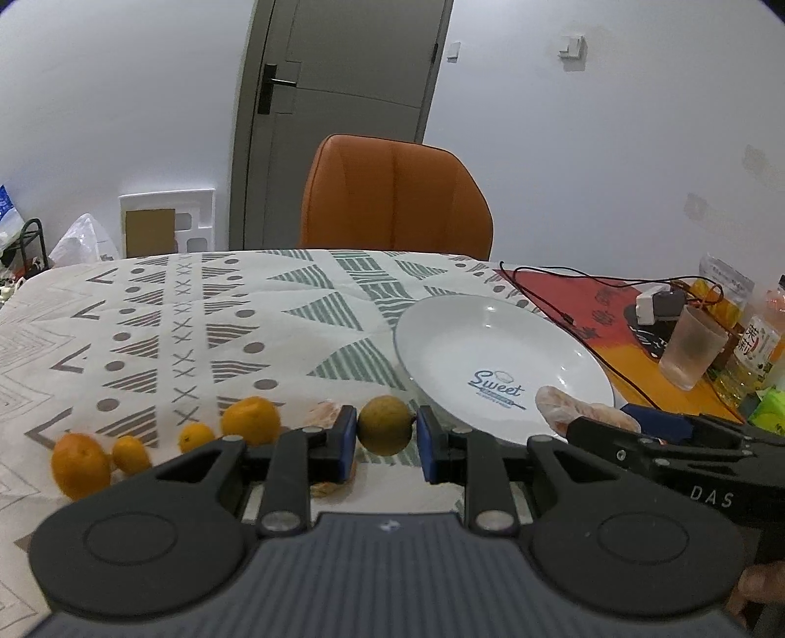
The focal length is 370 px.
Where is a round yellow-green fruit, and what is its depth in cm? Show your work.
Pixel: (385, 417)
Endpoints: (382, 455), (386, 395)
Size in pixels = √((386 - 382)² + (455 - 395)²) = 60 px
Physical size ≈ 2.3 cm
Depth = focal length · physical size / size in pixels = 370 · 2.3 / 60 = 14.2 cm
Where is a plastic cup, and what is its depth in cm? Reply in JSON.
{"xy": [699, 337], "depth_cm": 35.5}
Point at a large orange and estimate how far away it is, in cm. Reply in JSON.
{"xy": [251, 417], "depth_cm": 20.1}
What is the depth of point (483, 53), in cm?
113.7
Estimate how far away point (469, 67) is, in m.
1.23
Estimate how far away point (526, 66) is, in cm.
95.9
